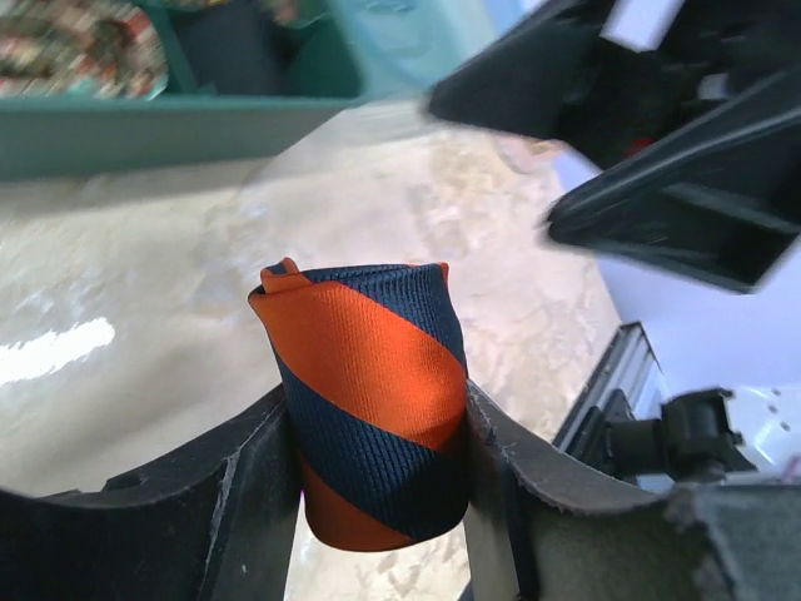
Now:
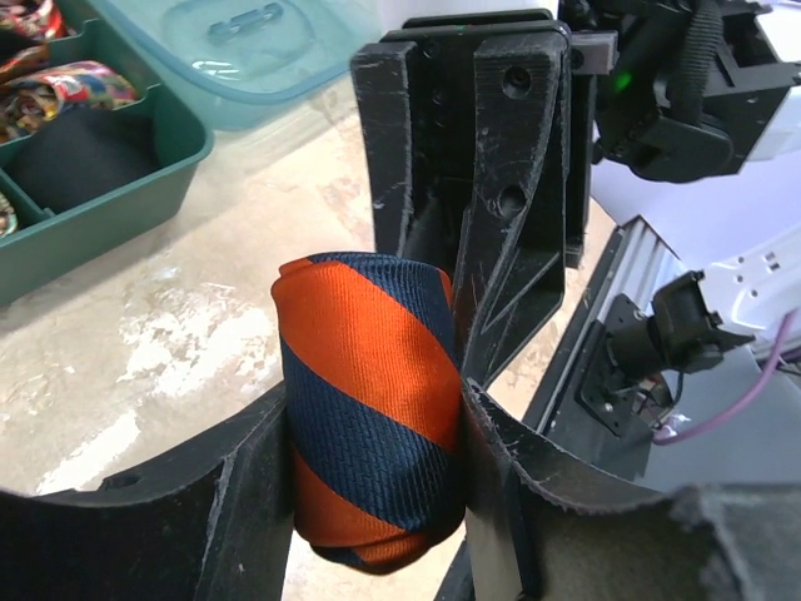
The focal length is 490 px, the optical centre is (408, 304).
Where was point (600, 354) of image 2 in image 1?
[598, 441]
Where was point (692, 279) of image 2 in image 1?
[719, 395]
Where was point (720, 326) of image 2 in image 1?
[739, 447]
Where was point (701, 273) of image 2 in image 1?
[729, 392]
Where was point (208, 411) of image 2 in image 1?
[258, 375]
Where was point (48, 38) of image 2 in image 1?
out of view
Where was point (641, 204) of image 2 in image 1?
[644, 310]
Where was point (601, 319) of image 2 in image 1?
[600, 407]
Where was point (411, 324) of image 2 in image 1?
moved
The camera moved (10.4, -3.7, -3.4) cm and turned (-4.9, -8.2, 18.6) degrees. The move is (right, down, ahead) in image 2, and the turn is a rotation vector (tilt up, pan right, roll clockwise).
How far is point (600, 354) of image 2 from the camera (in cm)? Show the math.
Same point in image 1: (598, 441)
Lens distortion: small
With the camera's turn undone = (598, 441) rotated by (4.9, 8.2, -18.6) degrees = (709, 323)
Shift in x = 709 - 600 = 109 px
Pixels from centre = 709 - 408 = 301 px
Depth = (focal length × move right - pixels from centre × move ahead) / shift = (490 × 10.4 - 301 × (-3.4)) / 109 = (5096 - (-1023.4)) / 109 = 6119.4 / 109 = 56.1 cm
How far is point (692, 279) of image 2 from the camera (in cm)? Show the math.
Same point in image 1: (719, 395)
Lens distortion: small
With the camera's turn undone = (719, 395) rotated by (4.9, 8.2, -18.6) degrees = (833, 234)
Shift in x = 833 - 692 = 141 px
Pixels from centre = 833 - 408 = 425 px
Depth = (focal length × move right - pixels from centre × move ahead) / shift = (490 × 10.4 - 425 × (-3.4)) / 141 = (5096 - (-1445)) / 141 = 6541 / 141 = 46.4 cm
